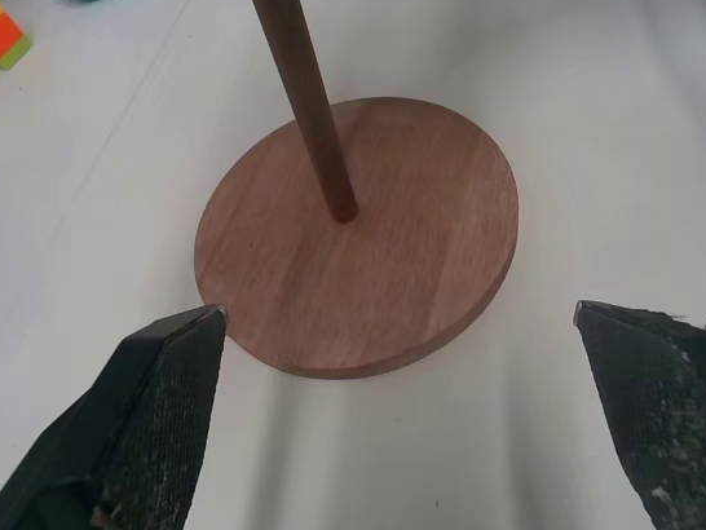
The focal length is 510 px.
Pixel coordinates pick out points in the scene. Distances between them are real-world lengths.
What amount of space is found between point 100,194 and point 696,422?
30.7 cm

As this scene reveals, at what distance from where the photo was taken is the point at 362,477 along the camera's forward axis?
17.5 centimetres

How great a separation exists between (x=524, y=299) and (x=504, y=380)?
3.5 cm

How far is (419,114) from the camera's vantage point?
0.823ft

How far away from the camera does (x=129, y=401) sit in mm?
64

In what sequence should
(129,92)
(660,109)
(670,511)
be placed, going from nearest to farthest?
1. (670,511)
2. (660,109)
3. (129,92)

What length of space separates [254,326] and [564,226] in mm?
135

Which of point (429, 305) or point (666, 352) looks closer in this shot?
point (666, 352)

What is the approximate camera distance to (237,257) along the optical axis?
9.07 inches

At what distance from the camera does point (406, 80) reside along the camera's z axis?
28.6cm

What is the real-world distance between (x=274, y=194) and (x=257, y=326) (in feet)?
0.229

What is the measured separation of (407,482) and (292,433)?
4.7 centimetres

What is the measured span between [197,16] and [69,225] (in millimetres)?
198

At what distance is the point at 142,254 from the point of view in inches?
10.30

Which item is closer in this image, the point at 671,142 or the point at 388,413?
the point at 388,413

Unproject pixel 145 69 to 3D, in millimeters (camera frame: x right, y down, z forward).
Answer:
(-147, -140, 364)

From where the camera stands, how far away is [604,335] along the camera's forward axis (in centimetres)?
9.1

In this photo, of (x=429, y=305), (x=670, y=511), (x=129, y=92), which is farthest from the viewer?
(x=129, y=92)

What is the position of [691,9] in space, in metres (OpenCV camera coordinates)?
(0.175, -0.132, 0.259)

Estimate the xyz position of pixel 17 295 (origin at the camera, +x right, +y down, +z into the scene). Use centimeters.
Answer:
(-17.7, 1.6, 26.8)

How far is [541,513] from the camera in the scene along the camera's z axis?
0.155 meters

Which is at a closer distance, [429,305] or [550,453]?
[550,453]

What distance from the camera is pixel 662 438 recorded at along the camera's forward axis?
0.073 metres
